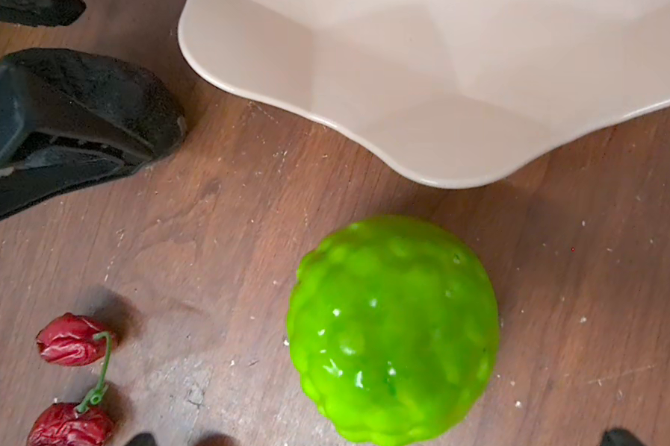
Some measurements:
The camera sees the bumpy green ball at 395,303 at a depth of 15 cm.
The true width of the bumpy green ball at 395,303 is 7 cm.
